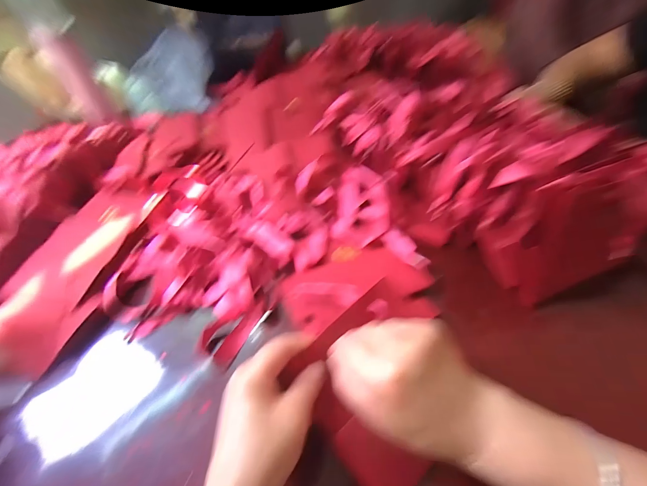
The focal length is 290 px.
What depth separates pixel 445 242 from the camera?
1.250 ft

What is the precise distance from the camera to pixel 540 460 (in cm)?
17.4

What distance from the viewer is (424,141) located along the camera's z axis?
38.7 cm

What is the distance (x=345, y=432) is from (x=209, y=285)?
230mm

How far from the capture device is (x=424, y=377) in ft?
0.582

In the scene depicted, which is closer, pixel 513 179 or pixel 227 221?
pixel 513 179

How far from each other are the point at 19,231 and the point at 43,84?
57.2 centimetres

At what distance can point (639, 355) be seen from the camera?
0.293 meters

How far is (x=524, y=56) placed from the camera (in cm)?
85.2

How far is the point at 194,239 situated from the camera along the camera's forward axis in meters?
0.412

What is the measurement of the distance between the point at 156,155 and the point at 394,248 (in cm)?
45.0

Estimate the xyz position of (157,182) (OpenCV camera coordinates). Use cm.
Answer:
(-28.3, -10.3, 49.9)

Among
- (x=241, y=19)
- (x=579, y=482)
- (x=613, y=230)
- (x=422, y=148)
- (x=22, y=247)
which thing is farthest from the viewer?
(x=241, y=19)

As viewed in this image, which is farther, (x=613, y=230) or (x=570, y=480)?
(x=613, y=230)

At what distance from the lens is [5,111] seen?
97.0cm

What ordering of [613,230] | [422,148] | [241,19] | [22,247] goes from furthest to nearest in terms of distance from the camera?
[241,19], [22,247], [422,148], [613,230]

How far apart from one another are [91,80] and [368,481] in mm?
998

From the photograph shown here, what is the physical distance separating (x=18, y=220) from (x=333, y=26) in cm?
100.2

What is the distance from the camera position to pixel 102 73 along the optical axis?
31.82 inches

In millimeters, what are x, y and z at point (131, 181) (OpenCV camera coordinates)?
(-327, -104, 496)

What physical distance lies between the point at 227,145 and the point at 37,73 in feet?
2.164

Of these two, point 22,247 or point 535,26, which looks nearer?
point 22,247

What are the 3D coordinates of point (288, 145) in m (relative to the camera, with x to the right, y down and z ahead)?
(-0.057, -0.162, 0.483)
